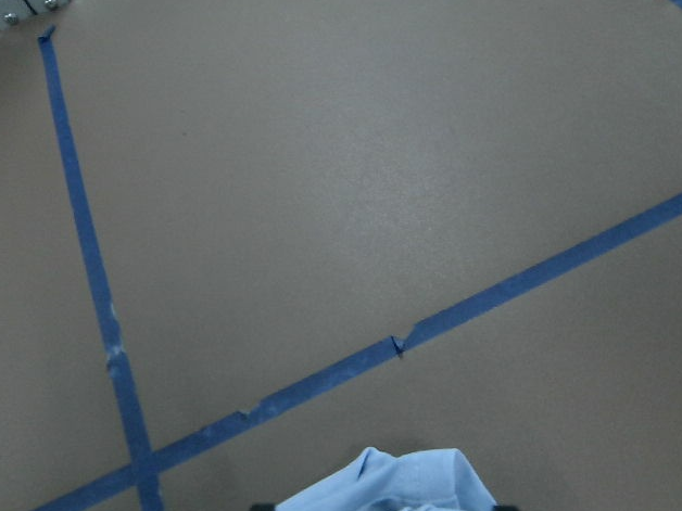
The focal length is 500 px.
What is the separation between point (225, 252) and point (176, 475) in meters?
0.113

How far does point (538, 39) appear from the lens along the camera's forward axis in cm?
32.3

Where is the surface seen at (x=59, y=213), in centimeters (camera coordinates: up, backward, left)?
(2.6, -30.6, 17.2)

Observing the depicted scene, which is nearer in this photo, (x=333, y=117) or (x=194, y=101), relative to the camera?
(x=333, y=117)

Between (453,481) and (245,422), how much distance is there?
0.094 m

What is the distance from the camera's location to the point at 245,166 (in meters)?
0.304

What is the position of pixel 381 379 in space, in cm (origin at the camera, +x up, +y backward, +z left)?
(-5.6, -22.8, -1.8)

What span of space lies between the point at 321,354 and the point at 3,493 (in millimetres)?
157

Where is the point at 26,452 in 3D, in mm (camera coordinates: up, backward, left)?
(-93, -234, 147)

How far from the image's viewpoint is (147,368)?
0.247 metres

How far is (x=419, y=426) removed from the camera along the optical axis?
215mm

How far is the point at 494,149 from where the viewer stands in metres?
0.285

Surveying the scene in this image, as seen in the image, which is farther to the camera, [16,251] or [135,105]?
[135,105]

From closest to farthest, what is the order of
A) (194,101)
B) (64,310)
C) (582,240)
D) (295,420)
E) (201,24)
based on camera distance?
(295,420), (582,240), (64,310), (194,101), (201,24)

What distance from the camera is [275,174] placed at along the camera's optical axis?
29.8 cm

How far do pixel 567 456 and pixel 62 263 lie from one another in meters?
0.275

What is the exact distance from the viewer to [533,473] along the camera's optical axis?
201 millimetres

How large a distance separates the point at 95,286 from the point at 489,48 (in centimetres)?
28.1

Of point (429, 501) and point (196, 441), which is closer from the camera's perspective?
point (429, 501)

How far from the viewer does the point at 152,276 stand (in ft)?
0.897

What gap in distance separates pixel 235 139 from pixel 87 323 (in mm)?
138

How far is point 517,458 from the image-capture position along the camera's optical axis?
0.204m

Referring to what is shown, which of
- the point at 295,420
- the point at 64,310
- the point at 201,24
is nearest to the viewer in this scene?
the point at 295,420
